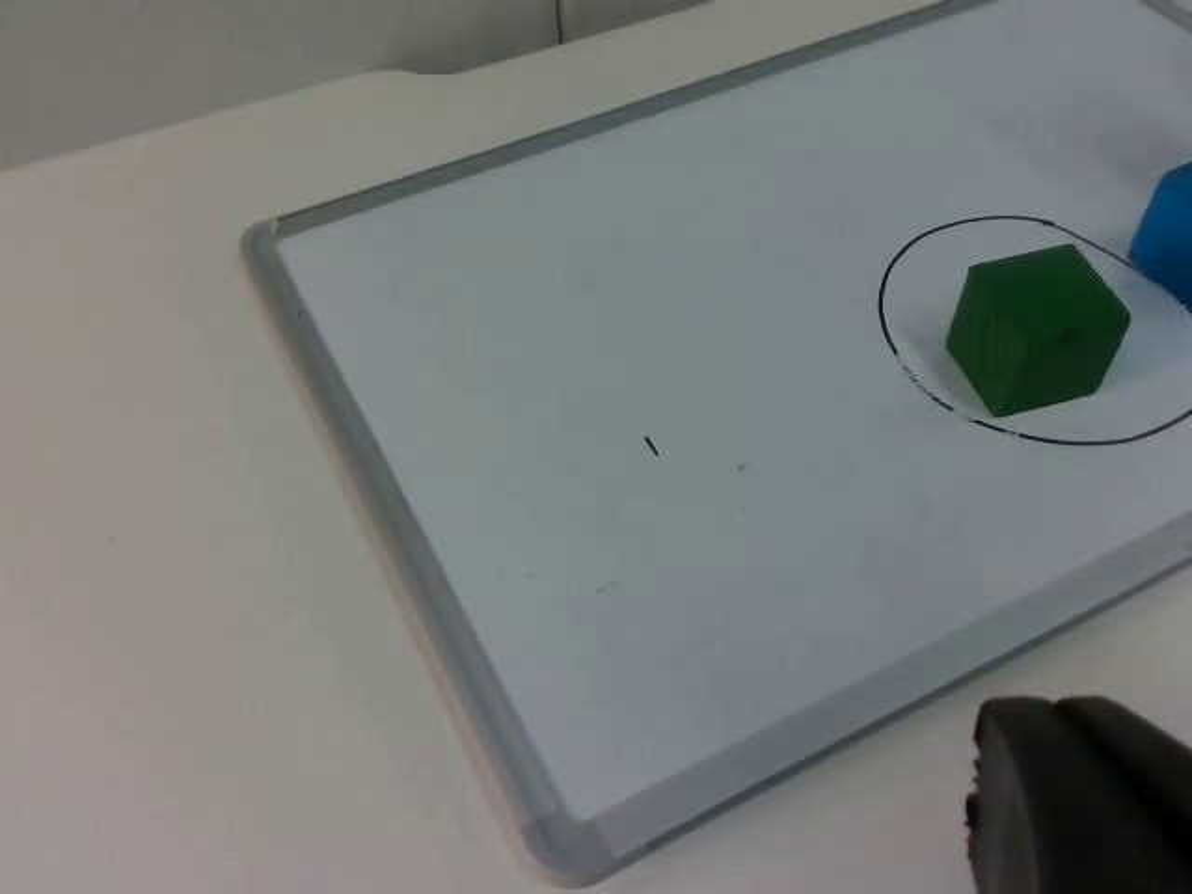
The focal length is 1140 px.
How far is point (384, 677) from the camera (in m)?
0.437
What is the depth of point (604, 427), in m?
0.516
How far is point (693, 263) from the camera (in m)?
0.588
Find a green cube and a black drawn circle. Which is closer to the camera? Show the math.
Green cube: pixel (1036, 334), depth: about 47.8 cm
Black drawn circle: pixel (881, 308), depth: about 56.1 cm
Compare the depths: 47.8 < 56.1
Answer: green cube
